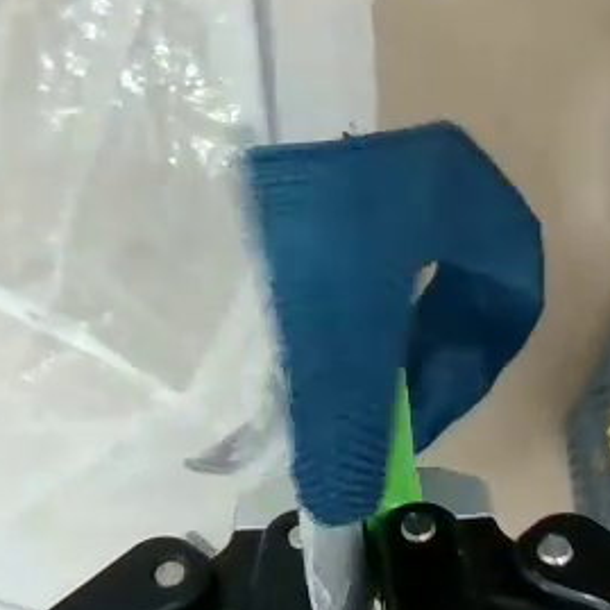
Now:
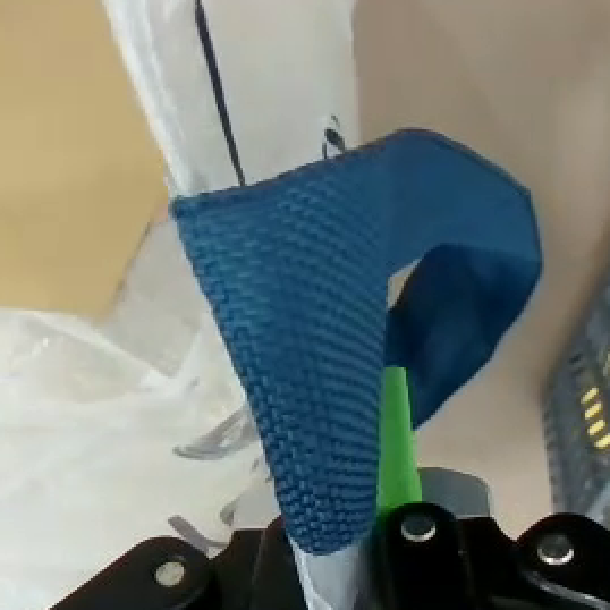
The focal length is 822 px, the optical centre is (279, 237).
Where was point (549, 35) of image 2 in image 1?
[582, 79]
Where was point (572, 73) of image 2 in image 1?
[603, 117]
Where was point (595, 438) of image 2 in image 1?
out of view
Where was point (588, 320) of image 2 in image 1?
out of view
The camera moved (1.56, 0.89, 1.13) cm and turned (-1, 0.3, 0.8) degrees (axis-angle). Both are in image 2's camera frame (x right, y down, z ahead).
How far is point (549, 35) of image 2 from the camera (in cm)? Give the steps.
Match in image 1: (582, 79)
Lens distortion: too large to triangulate
Depth by eye: about 32.9 cm
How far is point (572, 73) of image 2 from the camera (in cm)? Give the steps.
Match in image 1: (603, 117)
Lens distortion: too large to triangulate
Depth by eye: about 33.3 cm
